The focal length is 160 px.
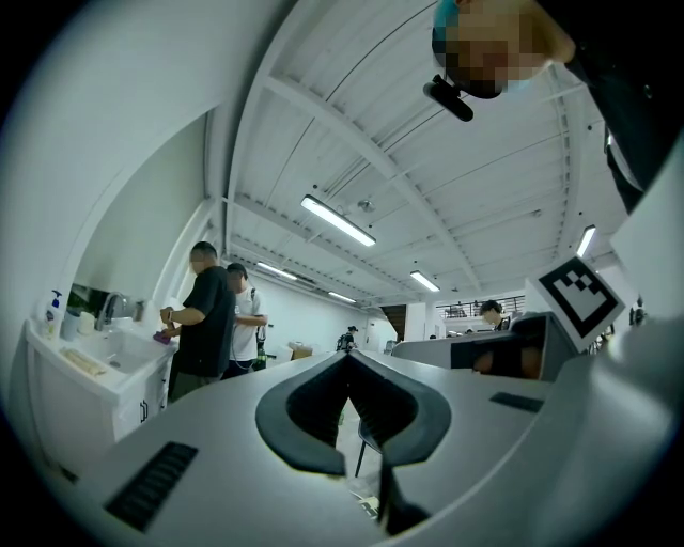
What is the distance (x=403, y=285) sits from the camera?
4.43 metres

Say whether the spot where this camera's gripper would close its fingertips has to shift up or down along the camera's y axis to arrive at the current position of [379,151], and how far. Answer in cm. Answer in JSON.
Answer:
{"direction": "up", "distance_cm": 123.4}

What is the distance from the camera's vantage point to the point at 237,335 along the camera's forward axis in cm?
122.4

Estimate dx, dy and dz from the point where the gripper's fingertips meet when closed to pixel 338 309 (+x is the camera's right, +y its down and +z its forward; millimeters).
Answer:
(-216, 1213, 5287)

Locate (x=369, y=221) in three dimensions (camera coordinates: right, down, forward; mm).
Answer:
(390, -793, 2461)

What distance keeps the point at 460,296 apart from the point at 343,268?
3298 millimetres

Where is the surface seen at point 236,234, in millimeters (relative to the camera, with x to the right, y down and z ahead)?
(-2673, -935, 3541)

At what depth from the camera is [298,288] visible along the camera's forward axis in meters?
5.03

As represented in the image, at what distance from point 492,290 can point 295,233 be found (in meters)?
4.90

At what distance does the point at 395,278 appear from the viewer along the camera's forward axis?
424.5cm

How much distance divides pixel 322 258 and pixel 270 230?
1.36m

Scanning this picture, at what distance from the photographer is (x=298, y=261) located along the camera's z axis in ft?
14.18

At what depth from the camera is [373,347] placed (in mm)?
4981

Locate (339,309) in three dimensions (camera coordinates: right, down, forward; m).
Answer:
(-0.171, 1.265, 5.391)

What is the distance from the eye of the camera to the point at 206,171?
1473mm

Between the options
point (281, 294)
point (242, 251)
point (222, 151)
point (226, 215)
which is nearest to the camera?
point (222, 151)

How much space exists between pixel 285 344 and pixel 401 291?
12.982 ft

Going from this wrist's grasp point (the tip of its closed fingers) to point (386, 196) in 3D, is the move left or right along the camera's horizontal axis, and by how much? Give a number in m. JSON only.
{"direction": "right", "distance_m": 0.533}

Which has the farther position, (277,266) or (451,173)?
(277,266)

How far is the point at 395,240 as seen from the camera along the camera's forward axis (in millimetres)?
2778

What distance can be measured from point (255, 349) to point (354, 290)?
4.02 m

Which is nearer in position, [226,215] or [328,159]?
[328,159]

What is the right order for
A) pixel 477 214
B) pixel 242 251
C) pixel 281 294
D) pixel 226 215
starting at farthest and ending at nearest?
pixel 281 294
pixel 242 251
pixel 226 215
pixel 477 214

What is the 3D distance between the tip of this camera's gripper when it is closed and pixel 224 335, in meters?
1.04

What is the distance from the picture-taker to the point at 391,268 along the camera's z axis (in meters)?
3.78

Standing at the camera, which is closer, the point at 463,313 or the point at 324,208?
the point at 324,208

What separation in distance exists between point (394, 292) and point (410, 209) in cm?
300.8
